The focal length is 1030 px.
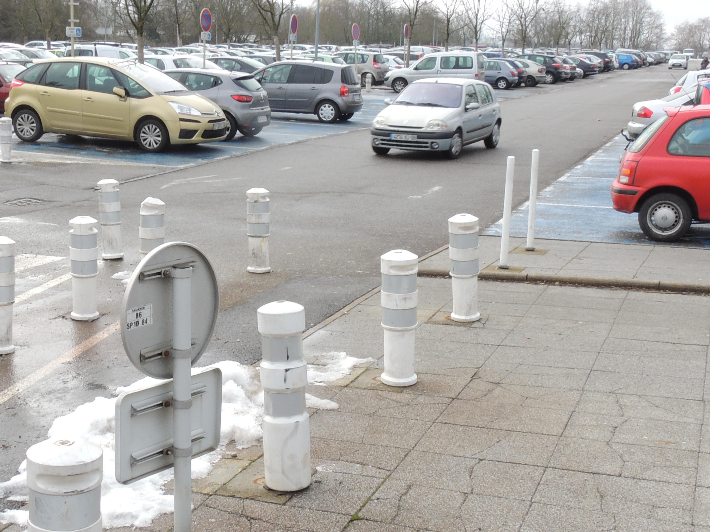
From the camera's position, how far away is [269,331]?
15.9ft

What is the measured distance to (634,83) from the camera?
61981 millimetres

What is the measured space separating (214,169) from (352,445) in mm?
14460

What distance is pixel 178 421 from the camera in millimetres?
3955

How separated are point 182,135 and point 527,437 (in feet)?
53.2

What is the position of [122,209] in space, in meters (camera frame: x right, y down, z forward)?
(-3.43, -0.83, 14.89)

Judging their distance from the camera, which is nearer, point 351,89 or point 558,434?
point 558,434

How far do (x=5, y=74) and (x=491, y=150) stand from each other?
1312cm

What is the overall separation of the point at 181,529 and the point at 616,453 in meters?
2.58

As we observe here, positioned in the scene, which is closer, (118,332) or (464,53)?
(118,332)

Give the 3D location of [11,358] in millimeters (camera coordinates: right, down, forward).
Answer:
(-2555, 685, 7441)

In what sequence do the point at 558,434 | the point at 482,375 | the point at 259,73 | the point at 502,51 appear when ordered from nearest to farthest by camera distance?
the point at 558,434, the point at 482,375, the point at 259,73, the point at 502,51

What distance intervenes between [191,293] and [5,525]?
1.68 meters

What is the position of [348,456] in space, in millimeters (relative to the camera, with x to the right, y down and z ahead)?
(-35, 1034, 5580)

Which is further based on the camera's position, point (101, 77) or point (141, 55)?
point (141, 55)

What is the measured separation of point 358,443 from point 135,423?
2167mm

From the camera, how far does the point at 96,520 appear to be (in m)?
3.19

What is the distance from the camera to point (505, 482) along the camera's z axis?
524 centimetres

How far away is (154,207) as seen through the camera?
410 inches

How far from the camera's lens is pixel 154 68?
73.7 feet

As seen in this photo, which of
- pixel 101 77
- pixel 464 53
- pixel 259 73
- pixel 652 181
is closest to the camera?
pixel 652 181

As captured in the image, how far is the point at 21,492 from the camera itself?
5.09m

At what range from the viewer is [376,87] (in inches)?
2008
